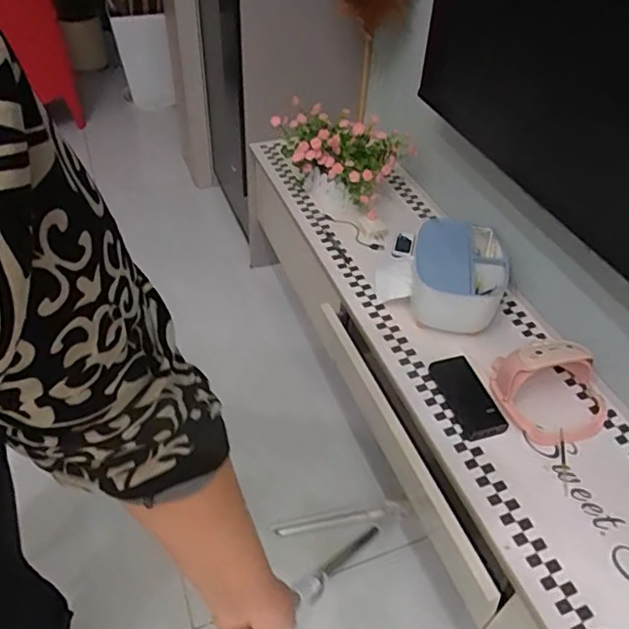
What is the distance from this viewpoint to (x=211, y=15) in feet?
5.389

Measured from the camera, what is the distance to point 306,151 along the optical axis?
3.792ft

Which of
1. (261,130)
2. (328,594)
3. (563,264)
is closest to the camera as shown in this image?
(563,264)

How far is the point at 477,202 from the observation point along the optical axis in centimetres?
110.6

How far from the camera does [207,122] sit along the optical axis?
1.812m

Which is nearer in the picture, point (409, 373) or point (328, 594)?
point (409, 373)

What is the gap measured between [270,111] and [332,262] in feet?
1.517

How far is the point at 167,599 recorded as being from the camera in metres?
1.109

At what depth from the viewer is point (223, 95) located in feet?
5.572

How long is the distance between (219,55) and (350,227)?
0.848 metres

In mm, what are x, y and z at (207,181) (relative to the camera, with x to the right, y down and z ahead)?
(-382, -473, 1976)

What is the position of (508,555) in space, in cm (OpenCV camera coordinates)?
(25.3, 31.4, 72.4)

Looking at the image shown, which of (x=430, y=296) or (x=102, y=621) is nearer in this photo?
(x=430, y=296)

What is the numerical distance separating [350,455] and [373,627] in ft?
1.140

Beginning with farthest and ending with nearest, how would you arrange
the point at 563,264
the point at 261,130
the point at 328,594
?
the point at 261,130 > the point at 328,594 > the point at 563,264

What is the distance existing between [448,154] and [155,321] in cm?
94.7

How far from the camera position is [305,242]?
118.0 cm

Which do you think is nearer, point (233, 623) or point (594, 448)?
point (233, 623)

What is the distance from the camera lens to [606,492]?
0.775 m

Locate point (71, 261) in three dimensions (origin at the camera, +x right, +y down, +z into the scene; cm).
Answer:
(-9.9, -2.1, 22.5)

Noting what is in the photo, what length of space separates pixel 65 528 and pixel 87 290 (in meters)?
1.085

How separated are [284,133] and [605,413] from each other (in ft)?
2.745

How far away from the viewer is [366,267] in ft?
3.539
